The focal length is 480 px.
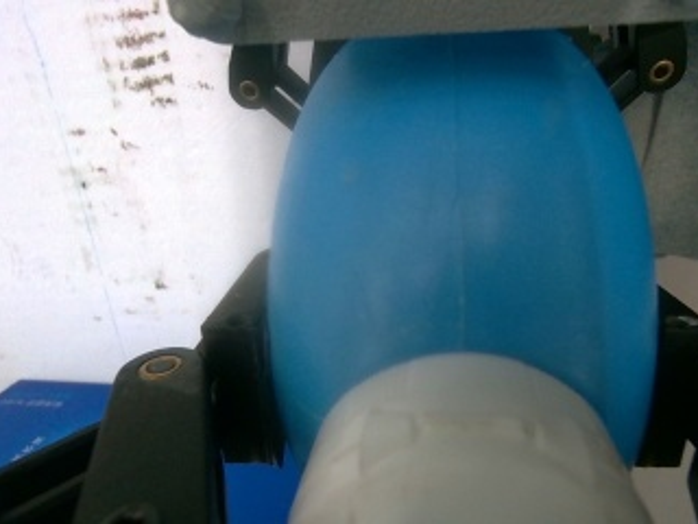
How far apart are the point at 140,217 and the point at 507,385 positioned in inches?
11.56

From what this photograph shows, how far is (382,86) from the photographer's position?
75 mm

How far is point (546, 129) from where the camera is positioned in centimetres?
7.0

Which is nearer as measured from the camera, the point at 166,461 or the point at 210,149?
the point at 166,461

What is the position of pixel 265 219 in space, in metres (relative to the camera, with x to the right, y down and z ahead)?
(-0.050, -0.026, 0.293)

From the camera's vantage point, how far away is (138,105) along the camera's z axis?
0.282 metres

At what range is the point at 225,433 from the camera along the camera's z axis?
0.083m

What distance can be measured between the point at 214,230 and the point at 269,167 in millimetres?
55

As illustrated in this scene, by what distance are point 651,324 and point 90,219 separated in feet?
1.064

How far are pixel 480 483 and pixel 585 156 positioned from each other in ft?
0.165

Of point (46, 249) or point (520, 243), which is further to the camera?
point (46, 249)

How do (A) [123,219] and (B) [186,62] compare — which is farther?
(A) [123,219]

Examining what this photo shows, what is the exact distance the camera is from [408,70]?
7.4 centimetres

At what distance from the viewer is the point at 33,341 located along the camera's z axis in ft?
1.180

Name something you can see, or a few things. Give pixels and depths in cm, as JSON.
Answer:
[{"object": "whitish cap", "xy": [472, 448], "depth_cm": 5.0}]

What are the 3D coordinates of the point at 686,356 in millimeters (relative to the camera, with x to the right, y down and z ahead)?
(55, 16, 72)

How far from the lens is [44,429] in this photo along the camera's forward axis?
1.036 feet

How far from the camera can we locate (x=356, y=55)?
7.9 centimetres
